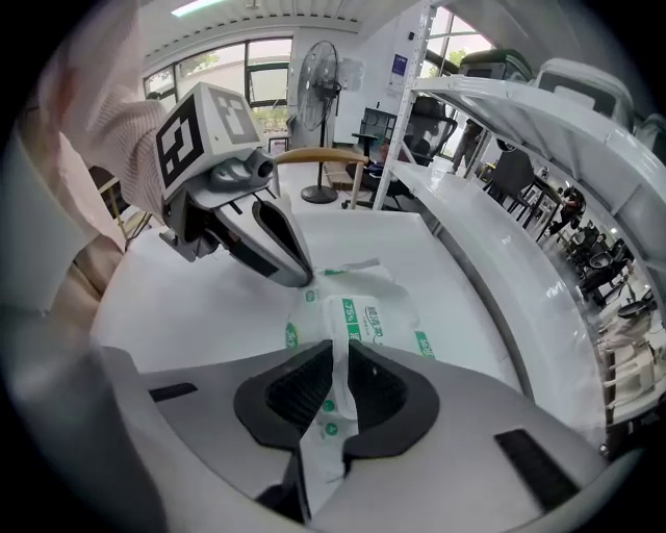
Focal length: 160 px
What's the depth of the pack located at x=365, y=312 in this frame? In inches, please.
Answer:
5.4 inches
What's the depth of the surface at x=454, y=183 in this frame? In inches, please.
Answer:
23.4 inches
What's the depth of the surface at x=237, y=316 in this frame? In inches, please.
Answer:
6.5 inches
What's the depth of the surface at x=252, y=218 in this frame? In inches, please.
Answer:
5.0 inches
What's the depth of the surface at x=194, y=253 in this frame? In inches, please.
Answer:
5.4 inches
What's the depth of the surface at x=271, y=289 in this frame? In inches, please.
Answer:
7.6 inches
